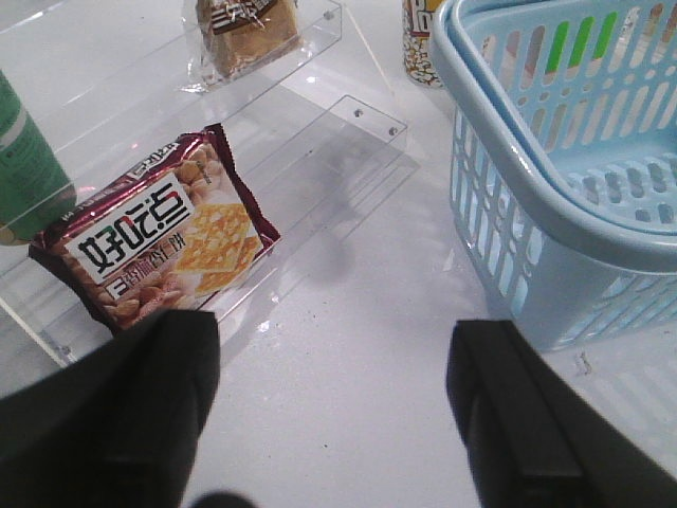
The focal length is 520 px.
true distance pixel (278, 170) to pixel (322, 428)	25.1 cm.
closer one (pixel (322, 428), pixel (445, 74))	Pixel (445, 74).
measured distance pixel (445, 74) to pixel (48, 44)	57.3 cm.
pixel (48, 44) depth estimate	66.1 cm.
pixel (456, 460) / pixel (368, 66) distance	43.6 cm.
